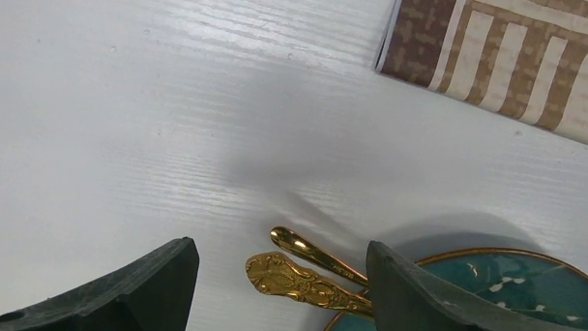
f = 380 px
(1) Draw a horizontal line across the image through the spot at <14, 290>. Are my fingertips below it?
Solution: No.
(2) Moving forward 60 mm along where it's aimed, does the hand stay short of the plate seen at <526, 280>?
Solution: No
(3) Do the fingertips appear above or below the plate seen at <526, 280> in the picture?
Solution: In the picture, the fingertips are above the plate seen at <526, 280>.
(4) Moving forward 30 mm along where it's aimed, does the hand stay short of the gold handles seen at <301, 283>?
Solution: No
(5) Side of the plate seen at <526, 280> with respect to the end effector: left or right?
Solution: Right for the plate seen at <526, 280>.
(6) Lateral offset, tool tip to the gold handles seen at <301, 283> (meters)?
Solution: That's 0.012 m right.
